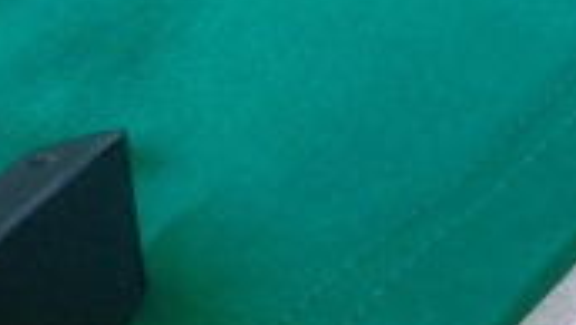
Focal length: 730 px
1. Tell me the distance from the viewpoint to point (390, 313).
Seen from the camera, point (390, 313) lies at a depth of 86 millimetres.
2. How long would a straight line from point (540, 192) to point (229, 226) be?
The direct distance between point (540, 192) and point (229, 226) works out to 39 millimetres.
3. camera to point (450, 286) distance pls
As far as I can tell, point (450, 286) is 85 millimetres from the camera.
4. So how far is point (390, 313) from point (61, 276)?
Point (61, 276) lies at a distance from point (390, 313) of about 35 millimetres.
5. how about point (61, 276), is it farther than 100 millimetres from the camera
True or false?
false
